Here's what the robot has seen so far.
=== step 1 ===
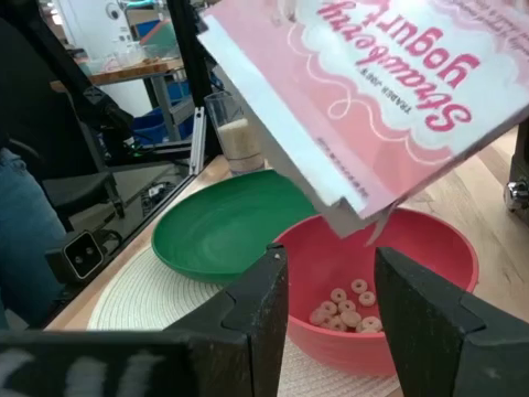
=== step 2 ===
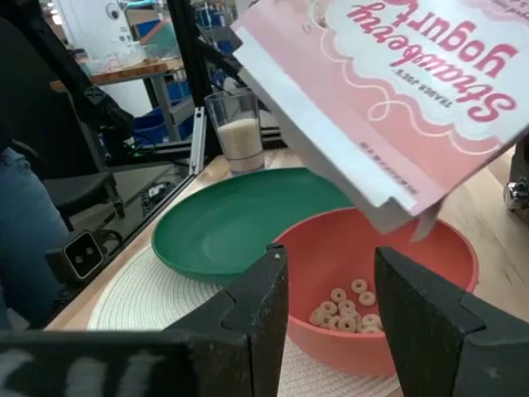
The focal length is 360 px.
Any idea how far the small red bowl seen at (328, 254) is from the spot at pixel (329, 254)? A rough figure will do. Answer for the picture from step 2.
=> Around 2 mm.
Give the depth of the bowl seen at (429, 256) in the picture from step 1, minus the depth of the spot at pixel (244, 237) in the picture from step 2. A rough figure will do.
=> -177 mm.
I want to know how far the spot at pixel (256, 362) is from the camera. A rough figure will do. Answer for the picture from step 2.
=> Around 65 mm.
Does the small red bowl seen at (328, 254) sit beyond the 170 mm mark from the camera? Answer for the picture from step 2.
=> Yes.
